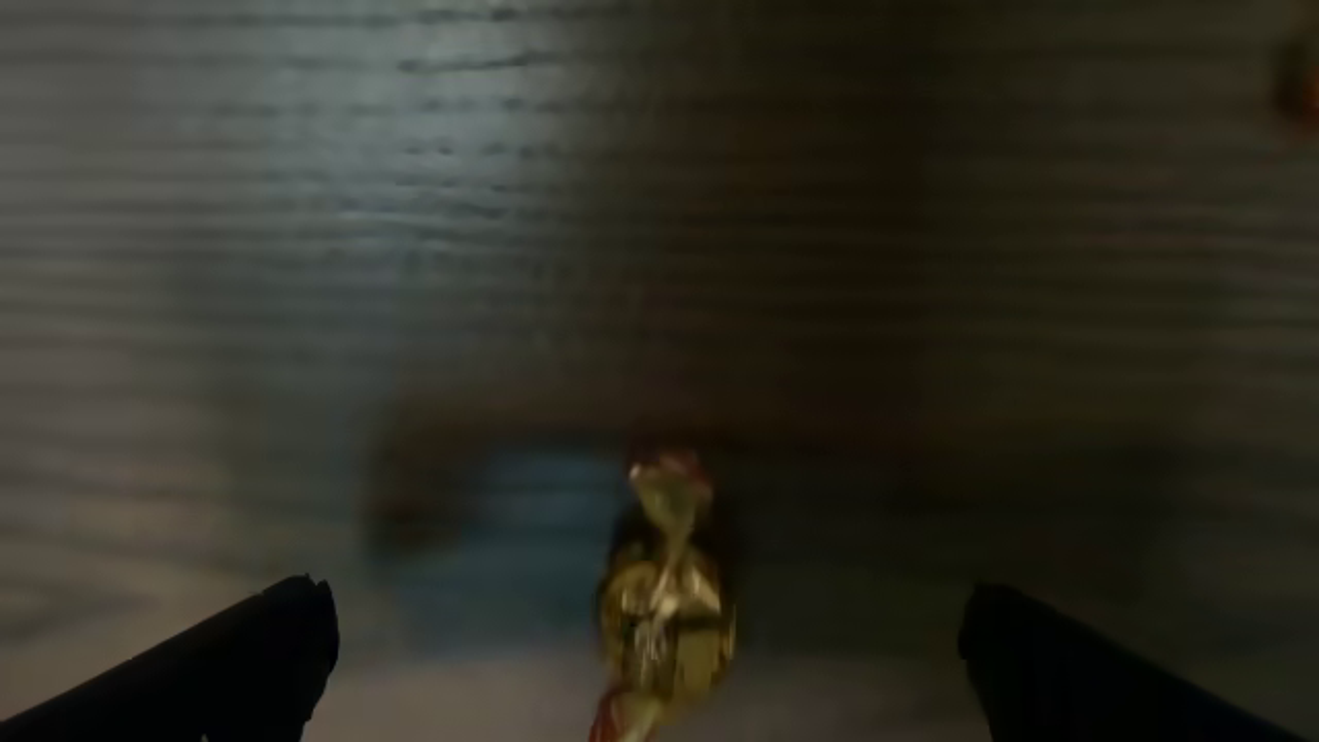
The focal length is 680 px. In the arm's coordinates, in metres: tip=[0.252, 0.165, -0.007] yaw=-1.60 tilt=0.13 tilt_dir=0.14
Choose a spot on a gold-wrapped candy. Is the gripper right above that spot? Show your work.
Gold-wrapped candy: at (660, 594)
Spot straight below the gripper: (658, 584)
Gap right in the image ≈ 0.000 m
Gap up in the image ≈ 0.000 m
Image right, in the arm's axes = (cos(yaw), sin(yaw)) = (cos(-1.60), sin(-1.60)) = (-0.029, -1.000)
Image up, in the arm's axes = (-sin(yaw), cos(yaw)) = (1.000, -0.029)
Move = gap right · image right + gap up · image up = 0.000 · (-0.029, -1.000) + 0.000 · (1.000, -0.029) = (0.000, 0.000) m
Target = tip + move = (0.252, 0.165) + (0.000, 0.000) = (0.252, 0.165) m
Distance to move = √(0.000² + 0.000²) = 0.000 m
Lined up (within 0.02 m)? 0.000 < 0.02, so yes
